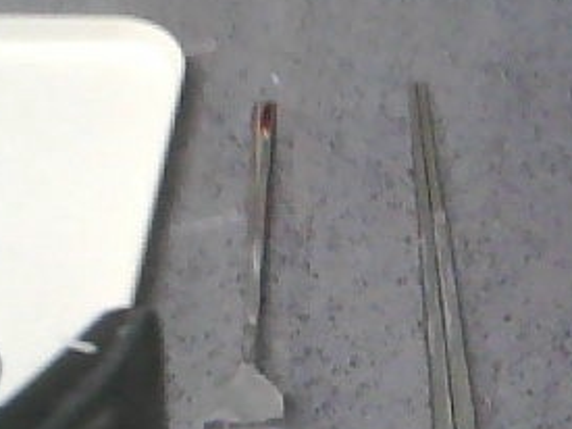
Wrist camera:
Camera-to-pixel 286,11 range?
As far as I can tell, pixel 286,11 is 47 cm from the camera.
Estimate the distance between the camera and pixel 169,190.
Looking through the camera, pixel 169,190 is about 40 cm away.
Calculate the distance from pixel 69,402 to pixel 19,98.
Pixel 19,98 lies at a distance from pixel 69,402 of about 36 cm.
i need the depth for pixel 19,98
The z-distance from the camera to pixel 19,98 is 44 cm.
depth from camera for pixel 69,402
As far as I can tell, pixel 69,402 is 9 cm from the camera.
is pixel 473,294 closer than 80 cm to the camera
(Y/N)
Y
